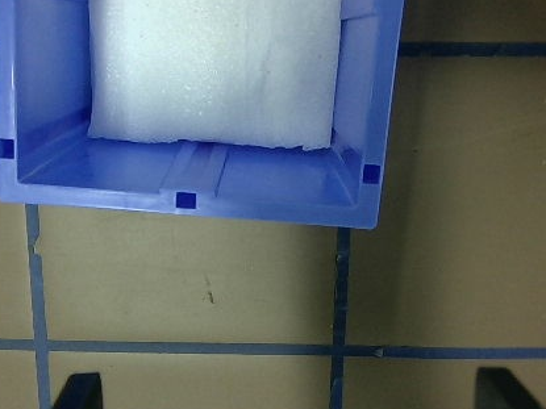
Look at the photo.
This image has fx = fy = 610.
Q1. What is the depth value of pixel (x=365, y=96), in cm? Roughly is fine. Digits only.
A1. 32

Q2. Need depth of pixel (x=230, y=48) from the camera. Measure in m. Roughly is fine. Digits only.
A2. 0.39

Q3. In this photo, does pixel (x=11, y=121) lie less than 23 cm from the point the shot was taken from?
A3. no

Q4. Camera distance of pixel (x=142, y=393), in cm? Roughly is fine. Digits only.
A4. 50

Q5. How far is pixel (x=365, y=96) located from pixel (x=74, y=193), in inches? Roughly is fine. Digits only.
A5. 6

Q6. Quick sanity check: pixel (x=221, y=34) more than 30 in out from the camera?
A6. no

